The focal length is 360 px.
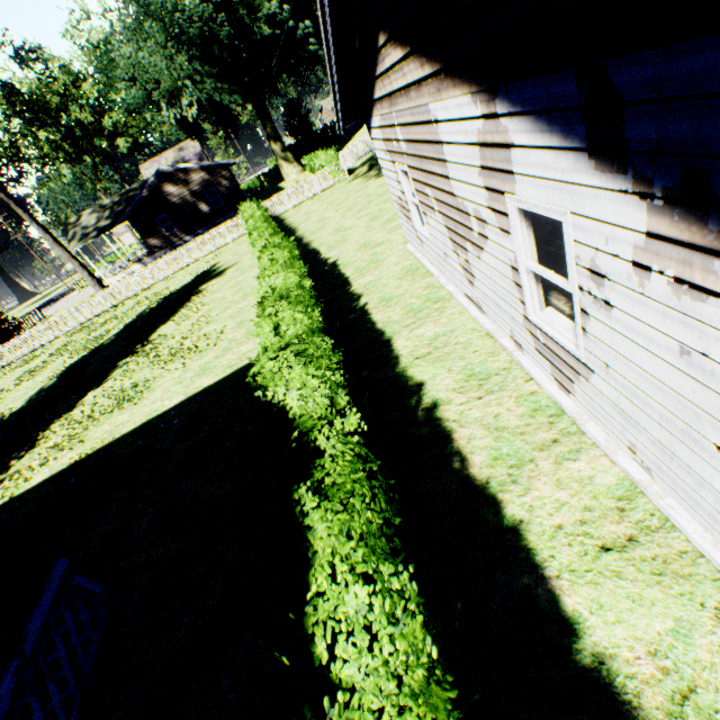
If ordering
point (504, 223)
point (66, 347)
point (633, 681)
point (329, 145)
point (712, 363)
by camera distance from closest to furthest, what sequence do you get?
point (712, 363) → point (633, 681) → point (504, 223) → point (66, 347) → point (329, 145)

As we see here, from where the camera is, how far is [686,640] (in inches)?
106

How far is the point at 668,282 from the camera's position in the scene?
2.21 m

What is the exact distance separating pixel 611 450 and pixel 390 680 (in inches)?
127

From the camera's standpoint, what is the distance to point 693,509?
2998mm

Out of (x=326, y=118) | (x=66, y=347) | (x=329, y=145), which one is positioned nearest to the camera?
(x=66, y=347)

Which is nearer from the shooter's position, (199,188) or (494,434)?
(494,434)

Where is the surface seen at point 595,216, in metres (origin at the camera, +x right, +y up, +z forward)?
(1.68, 1.02, 2.57)

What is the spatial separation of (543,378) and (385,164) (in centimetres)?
686

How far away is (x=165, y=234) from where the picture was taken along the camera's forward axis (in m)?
33.3

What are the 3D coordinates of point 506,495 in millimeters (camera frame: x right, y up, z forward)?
(1660, -1533, 4070)

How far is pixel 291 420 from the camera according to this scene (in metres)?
3.99

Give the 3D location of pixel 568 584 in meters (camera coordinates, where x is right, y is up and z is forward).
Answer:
(1.88, -2.02, 3.24)

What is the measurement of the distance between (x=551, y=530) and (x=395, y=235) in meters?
10.9

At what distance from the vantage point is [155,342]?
48.6 feet

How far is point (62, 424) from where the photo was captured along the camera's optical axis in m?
11.8

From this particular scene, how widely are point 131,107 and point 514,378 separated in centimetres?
4667

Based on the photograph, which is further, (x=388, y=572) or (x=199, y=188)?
(x=199, y=188)

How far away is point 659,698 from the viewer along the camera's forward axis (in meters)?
2.54

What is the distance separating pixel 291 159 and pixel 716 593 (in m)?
46.9

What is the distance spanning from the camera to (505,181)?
359 centimetres

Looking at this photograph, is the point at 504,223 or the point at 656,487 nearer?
the point at 656,487

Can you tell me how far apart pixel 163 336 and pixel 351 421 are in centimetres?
1411
